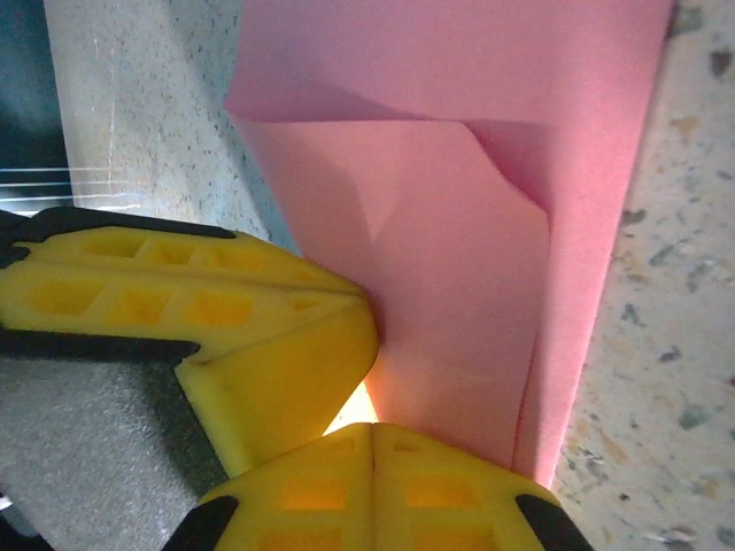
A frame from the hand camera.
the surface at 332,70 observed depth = 0.090 m.
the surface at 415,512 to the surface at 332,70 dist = 0.080 m.
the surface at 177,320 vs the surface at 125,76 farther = The surface at 125,76.
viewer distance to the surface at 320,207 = 0.096 m.
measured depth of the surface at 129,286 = 0.074 m.
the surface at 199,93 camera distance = 0.153 m.
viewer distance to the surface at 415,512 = 0.060 m.
